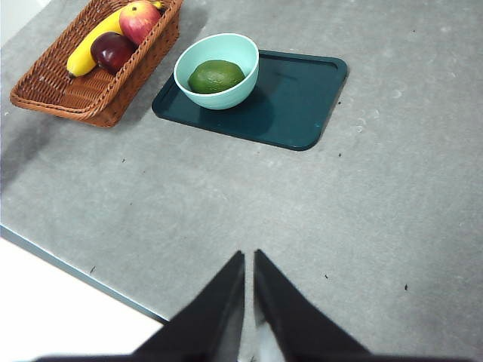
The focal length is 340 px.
**Question:** Determine whether the teal bowl is narrower than 6 cm.
**Answer:** no

**Question:** Estimate how far from the lens the dark green avocado is. Measure in cm. Just the number.
**Answer:** 46.4

